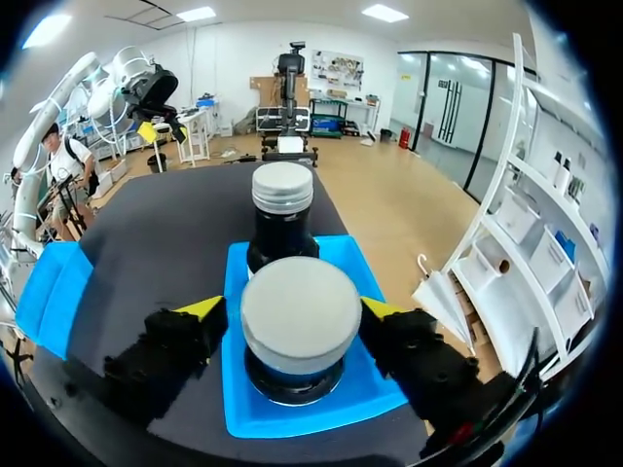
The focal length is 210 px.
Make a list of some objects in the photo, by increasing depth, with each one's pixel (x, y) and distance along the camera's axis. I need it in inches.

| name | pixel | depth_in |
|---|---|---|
| black jar with white lid | [282, 193] | 4.8 |
| white table | [198, 124] | 86.6 |
| cardboard box | [270, 88] | 122.0 |
| red fire extinguisher | [405, 135] | 138.2 |
| cardboard box | [342, 94] | 140.9 |
| black trash can | [385, 135] | 146.3 |

